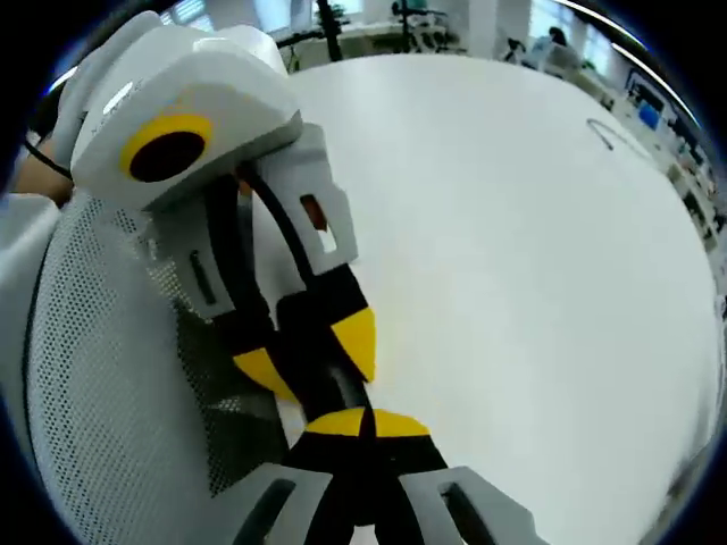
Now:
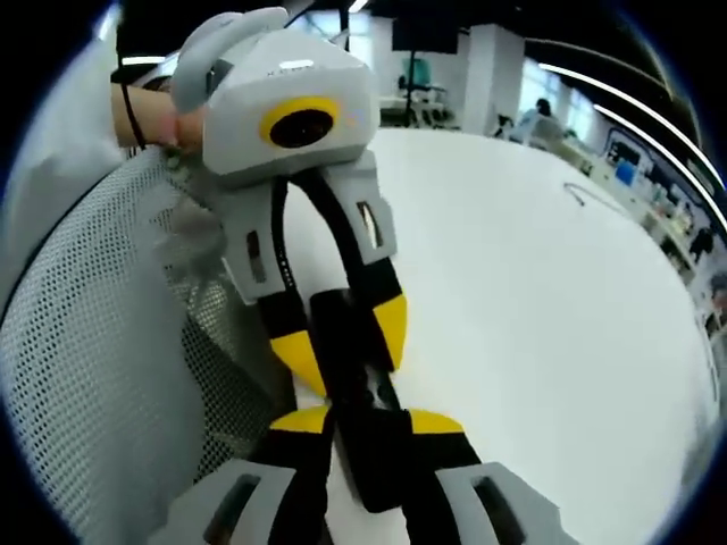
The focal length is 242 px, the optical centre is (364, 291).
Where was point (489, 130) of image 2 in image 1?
[498, 53]
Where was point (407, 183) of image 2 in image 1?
[400, 122]
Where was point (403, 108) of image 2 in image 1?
[400, 32]
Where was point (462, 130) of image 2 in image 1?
[469, 52]
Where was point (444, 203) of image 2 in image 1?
[446, 146]
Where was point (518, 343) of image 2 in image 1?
[522, 340]
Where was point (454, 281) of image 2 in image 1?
[454, 257]
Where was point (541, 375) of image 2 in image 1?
[542, 379]
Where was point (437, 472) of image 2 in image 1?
on the gripper
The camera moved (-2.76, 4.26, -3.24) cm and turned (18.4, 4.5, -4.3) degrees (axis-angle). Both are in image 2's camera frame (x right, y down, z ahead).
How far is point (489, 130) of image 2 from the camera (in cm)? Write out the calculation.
In image 1: (498, 53)
Lens distortion: too large to triangulate
Depth ~ 252.2 cm
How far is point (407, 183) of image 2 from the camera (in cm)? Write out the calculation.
In image 1: (400, 122)
Lens distortion: too large to triangulate
Depth ~ 32.5 cm
